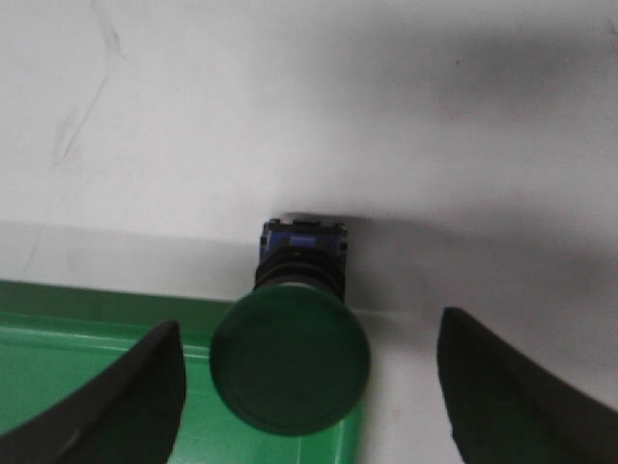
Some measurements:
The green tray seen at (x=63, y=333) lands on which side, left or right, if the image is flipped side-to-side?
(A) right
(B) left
A
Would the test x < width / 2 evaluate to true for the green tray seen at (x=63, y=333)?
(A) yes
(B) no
A
